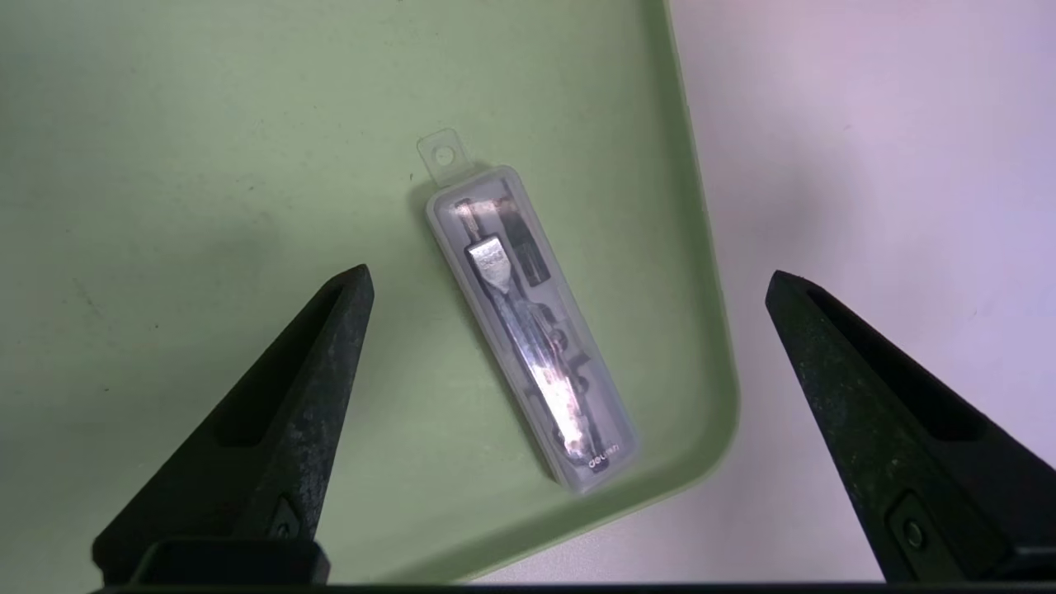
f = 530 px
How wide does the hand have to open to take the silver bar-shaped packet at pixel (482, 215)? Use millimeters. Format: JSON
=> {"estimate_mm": 35}
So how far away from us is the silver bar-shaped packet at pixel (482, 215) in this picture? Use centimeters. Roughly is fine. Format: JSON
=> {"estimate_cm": 19}
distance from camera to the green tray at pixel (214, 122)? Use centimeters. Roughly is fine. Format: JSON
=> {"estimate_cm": 17}
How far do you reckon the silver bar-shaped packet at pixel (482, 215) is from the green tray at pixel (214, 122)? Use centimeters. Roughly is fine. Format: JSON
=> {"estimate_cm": 9}
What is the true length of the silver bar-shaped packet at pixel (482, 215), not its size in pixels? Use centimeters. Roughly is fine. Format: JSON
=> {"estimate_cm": 12}
